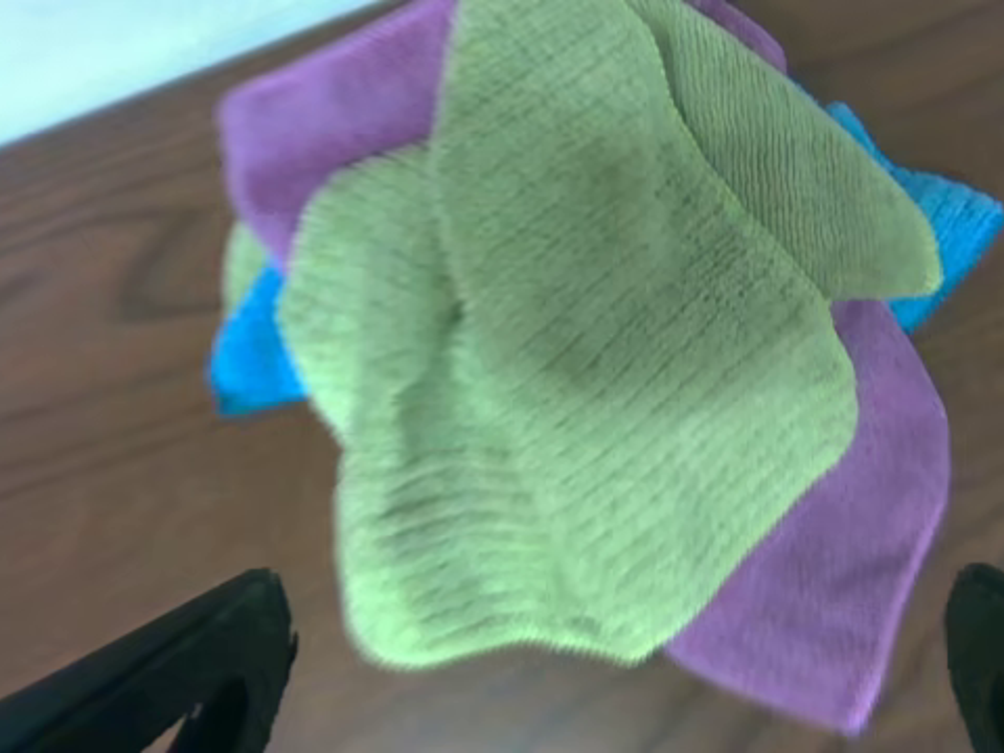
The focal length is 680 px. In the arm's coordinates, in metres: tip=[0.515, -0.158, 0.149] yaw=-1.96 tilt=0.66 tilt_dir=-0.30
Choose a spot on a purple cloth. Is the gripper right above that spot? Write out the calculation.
Purple cloth: at (787, 641)
Going straight down, the gripper lands at: (637, 568)
Gap right in the image ≈ 0.047 m
Gap up in the image ≈ -0.021 m
Image right, in the arm's axes = (cos(yaw), sin(yaw)) = (cos(-1.96), sin(-1.96)) = (-0.379, -0.925)
Image up, in the arm's axes = (-sin(yaw), cos(yaw)) = (0.925, -0.379)
Move = gap right × image right + gap up × image up = 0.047 × (-0.379, -0.925) + (-0.021) × (0.925, -0.379) = (-0.037, -0.036) m
New position = tip + move = (0.515, -0.158) + (-0.037, -0.036) = (0.478, -0.194) m
Distance to move = √((-0.037)² + (-0.036)²) = 0.052 m
Lined up (within 0.02 m)? 0.052 ≥ 0.02, so no
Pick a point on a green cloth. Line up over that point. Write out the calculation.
Green cloth: at (567, 272)
Going straight down, the gripper lands at: (637, 568)
Gap right in the image ≈ -0.015 m
Gap up in the image ≈ 0.079 m
Image right, in the arm's axes = (cos(yaw), sin(yaw)) = (cos(-1.96), sin(-1.96)) = (-0.379, -0.925)
Image up, in the arm's axes = (-sin(yaw), cos(yaw)) = (0.925, -0.379)
Move = gap right × image right + gap up × image up = -0.015 × (-0.379, -0.925) + 0.079 × (0.925, -0.379) = (0.079, -0.016) m
New position = tip + move = (0.515, -0.158) + (0.079, -0.016) = (0.594, -0.174) m
Distance to move = √(0.079² + (-0.016)²) = 0.081 m
Lined up before the move (within 0.02 m)? 0.081 ≥ 0.02, so no
